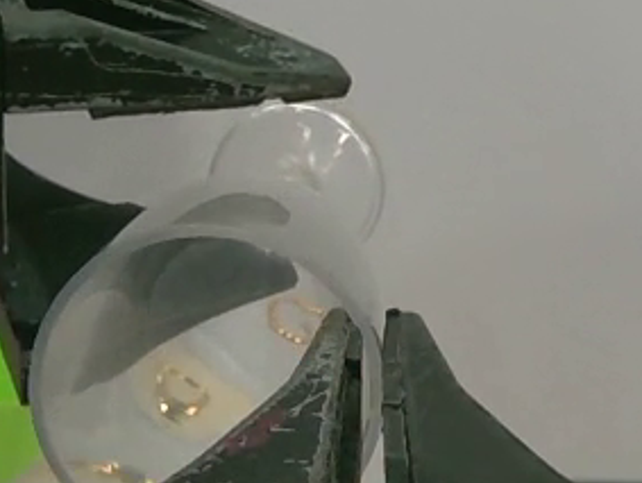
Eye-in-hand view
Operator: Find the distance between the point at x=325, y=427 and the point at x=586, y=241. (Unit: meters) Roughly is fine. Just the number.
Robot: 0.56
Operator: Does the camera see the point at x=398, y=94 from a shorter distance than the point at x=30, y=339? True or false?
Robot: false
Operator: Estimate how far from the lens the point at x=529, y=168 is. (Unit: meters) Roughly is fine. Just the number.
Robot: 0.63
